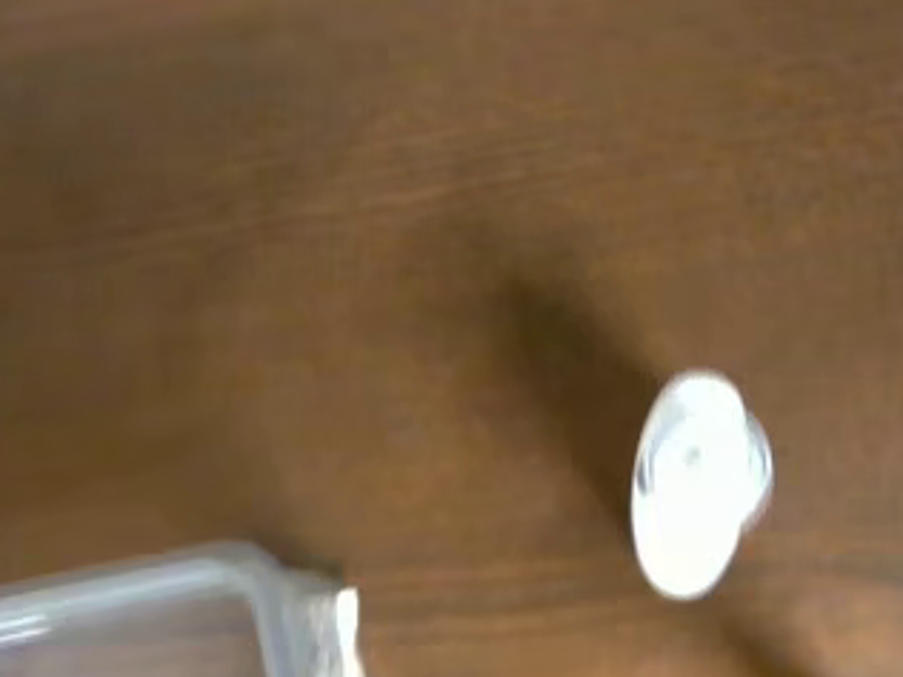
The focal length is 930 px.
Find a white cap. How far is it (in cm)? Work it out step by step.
Position in the image: (701, 455)
Edges: (701, 372), (701, 595)
Size in the image = 595 − 372 = 223 px
Real size ≈ 5.6 cm
Depth = focal length × real size ÷ size in the image = 930 × 5.6 ÷ 223 = 23.4 cm
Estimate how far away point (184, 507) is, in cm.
36.9
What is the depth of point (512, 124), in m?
0.378
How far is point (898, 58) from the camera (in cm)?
37.1
